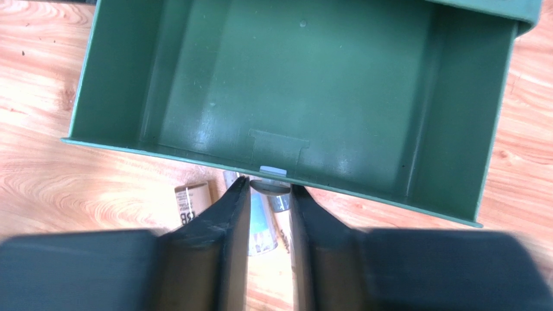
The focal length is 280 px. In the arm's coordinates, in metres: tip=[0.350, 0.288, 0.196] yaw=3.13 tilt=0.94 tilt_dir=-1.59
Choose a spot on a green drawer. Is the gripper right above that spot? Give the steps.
Green drawer: pixel (130, 78)
Spot straight below the gripper: (271, 186)
Error right in the image ≈ -0.078 m
Error up in the image ≈ 0.061 m
Image right, in the arm's axes = (cos(yaw), sin(yaw)) = (cos(3.13), sin(3.13)) = (-1.000, 0.012)
Image up, in the arm's axes = (-sin(yaw), cos(yaw)) = (-0.012, -1.000)
Move = error right × image right + error up × image up = -0.078 × (-1.000, 0.012) + 0.061 × (-0.012, -1.000) = (0.077, -0.062) m
New position = tip + move = (0.350, 0.288) + (0.077, -0.062) = (0.427, 0.226) m
Length of the move = √(0.077² + (-0.062)²) = 0.099 m
Lined up (within 0.02 m)? 0.099 ≥ 0.02, so no
